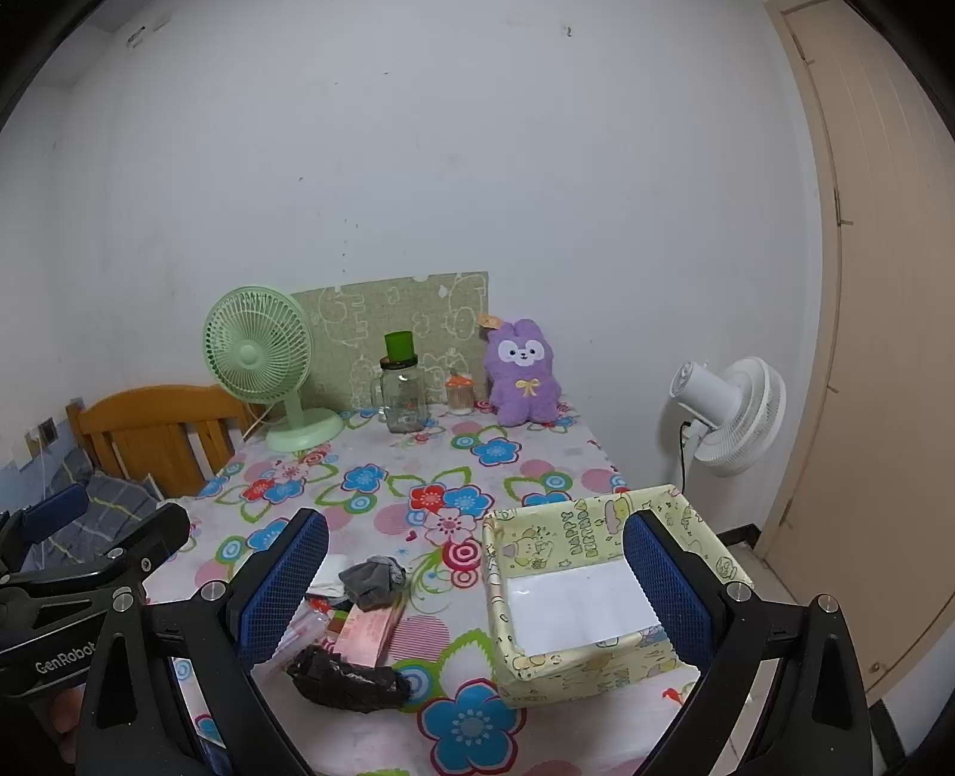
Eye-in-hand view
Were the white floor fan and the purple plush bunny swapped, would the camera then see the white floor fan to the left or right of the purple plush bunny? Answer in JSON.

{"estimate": "left"}

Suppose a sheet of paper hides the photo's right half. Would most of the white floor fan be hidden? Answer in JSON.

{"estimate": "yes"}

